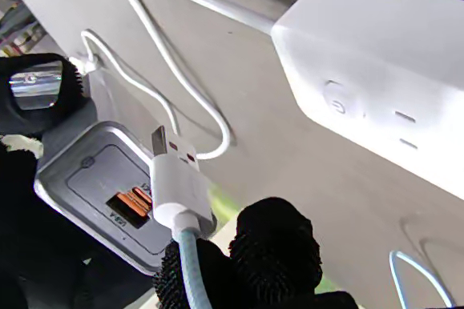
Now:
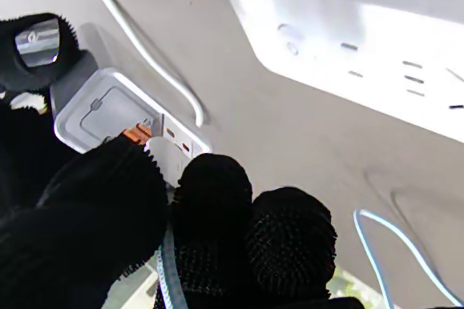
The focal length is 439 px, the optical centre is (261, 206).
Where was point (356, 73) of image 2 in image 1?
[409, 143]
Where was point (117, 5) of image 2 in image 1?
[153, 22]
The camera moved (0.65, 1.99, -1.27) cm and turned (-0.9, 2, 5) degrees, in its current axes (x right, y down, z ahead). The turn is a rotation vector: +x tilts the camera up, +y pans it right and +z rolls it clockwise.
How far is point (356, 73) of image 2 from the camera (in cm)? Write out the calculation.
Same point in image 1: (409, 143)
Lens distortion: small
Without the rotation = (409, 143) rotated by (0.9, -2, -5) degrees = (386, 125)
Parallax in y = 125 − 73 = 52 px
Pixels from centre = 125 − 206 = -81 px
Depth = (focal length × move down − pixels from centre × move ahead) ÷ parallax = (439 × 1.99 − (-81) × (-1.27)) ÷ 52 = (873.61 − 102.87) ÷ 52 = 770.74 ÷ 52 = 14.8 cm
